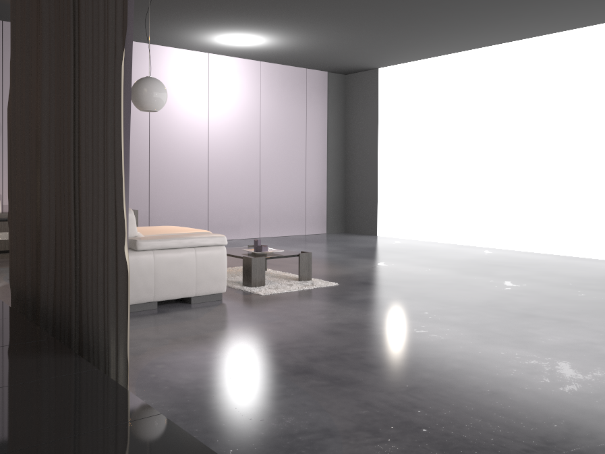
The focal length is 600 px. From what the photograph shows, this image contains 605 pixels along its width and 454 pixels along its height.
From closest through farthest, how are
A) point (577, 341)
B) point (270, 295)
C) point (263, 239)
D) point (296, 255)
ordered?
point (577, 341) < point (270, 295) < point (296, 255) < point (263, 239)

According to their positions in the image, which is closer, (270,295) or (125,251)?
(125,251)

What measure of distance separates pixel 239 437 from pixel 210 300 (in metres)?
2.59

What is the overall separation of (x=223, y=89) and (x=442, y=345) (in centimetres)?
696

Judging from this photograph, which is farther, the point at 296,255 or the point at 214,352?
the point at 296,255

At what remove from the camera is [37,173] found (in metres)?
3.30

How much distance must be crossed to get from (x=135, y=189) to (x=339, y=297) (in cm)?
476

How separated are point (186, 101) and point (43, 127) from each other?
6.20 metres

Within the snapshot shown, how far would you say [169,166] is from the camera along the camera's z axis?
9.08m

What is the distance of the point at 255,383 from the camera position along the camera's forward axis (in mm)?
2920

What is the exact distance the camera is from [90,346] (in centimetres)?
264

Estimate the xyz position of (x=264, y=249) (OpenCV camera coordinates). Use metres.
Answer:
(-0.37, 0.21, 5.79)

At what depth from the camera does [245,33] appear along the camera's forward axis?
8067mm

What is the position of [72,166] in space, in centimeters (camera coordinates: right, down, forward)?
(-108, -28, 279)

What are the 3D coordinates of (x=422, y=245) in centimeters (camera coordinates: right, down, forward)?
(183, 28, 914)

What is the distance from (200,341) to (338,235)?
721 centimetres

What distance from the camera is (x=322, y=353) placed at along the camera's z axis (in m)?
3.42

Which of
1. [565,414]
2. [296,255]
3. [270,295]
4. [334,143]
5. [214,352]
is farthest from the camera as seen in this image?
[334,143]

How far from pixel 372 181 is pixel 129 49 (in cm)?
838

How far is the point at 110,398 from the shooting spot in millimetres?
1875

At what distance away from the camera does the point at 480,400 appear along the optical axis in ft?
8.93

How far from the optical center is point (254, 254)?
225 inches

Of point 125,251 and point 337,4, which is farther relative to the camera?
point 337,4
